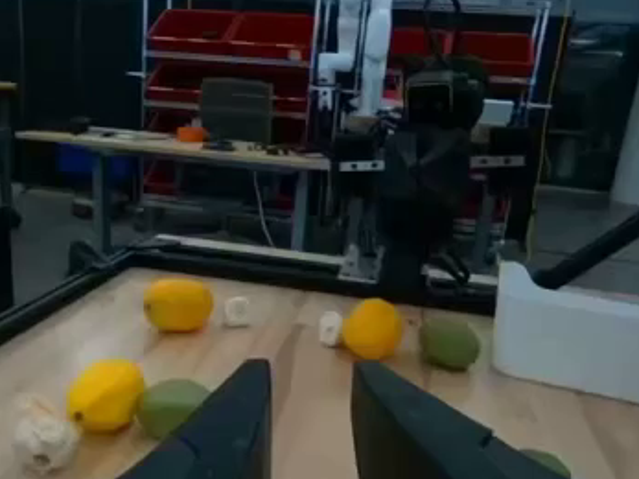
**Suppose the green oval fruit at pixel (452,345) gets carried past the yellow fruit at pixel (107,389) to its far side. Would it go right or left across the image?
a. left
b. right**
a

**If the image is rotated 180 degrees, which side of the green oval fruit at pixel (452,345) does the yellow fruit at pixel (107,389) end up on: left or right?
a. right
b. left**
a

